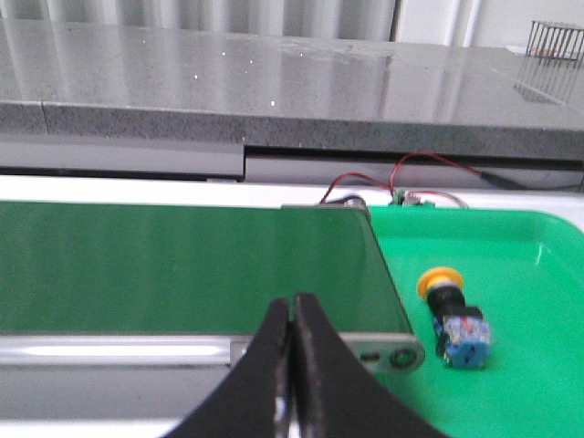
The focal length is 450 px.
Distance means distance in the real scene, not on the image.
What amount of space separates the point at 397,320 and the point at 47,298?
8.48 inches

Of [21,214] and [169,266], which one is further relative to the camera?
[21,214]

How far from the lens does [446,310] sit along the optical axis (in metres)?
0.347

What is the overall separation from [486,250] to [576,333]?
0.399 ft

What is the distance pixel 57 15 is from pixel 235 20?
0.398 meters

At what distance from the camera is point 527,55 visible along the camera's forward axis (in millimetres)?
1018

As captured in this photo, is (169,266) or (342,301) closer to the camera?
(342,301)

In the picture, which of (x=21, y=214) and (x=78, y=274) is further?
(x=21, y=214)

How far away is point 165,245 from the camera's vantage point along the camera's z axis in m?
0.335

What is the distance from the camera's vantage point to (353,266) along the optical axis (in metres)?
0.325

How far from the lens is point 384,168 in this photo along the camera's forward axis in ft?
1.898

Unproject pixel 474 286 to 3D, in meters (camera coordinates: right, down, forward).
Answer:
(0.173, 0.073, 0.420)

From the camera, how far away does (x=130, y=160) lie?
55.9cm

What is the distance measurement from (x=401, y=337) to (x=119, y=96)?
446 millimetres

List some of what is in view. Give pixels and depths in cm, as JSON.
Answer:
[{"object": "button", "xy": [453, 318], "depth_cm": 33.7}, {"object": "green tray", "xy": [520, 265], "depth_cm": 45.5}, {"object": "green conveyor belt", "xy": [183, 268], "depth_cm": 31.3}]

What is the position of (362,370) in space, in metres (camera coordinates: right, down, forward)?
(0.013, 0.028, 0.078)

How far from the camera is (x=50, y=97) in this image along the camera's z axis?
1.729ft

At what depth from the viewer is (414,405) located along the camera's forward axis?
0.304m
